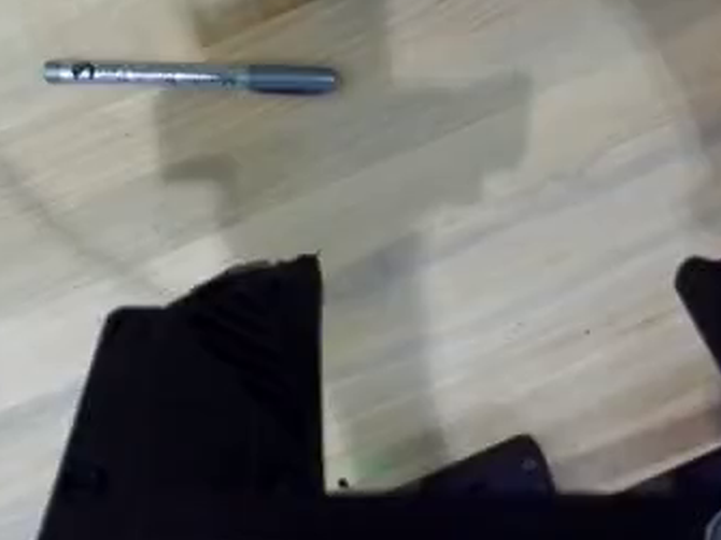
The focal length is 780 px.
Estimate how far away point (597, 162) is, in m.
0.44
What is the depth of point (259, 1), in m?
0.39
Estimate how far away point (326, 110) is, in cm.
40.9
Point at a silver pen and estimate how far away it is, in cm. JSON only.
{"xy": [280, 80], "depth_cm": 39.3}
